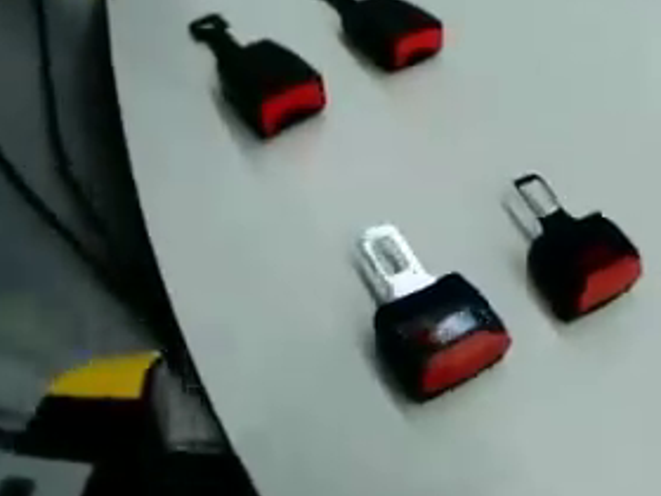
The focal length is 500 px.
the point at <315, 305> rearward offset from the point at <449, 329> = 1.5 in.
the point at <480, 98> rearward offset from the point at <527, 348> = 3.6 in.
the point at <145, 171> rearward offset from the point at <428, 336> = 3.3 in.
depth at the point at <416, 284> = 9.4 in.
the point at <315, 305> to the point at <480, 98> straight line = 7.2 in.
